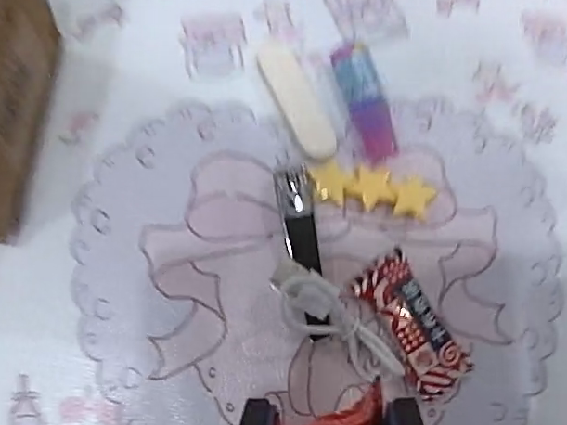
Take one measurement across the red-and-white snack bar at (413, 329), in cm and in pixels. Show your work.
Real size ≈ 6.6 cm
Edge pixels: (372, 266), (453, 391)
Size in the image = √((453 − 372)² + (391 − 266)²) = 149 px
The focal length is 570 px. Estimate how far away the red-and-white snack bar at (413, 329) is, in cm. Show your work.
Depth = focal length × real size / size in the image = 570 × 6.6 / 149 = 25.2 cm
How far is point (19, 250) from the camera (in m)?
0.231
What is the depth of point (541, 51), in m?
0.291
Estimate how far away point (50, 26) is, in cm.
21.9
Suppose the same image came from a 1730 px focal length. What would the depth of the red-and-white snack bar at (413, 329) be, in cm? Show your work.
Depth = focal length × real size / size in the image = 1730 × 6.6 / 149 = 76.6 cm
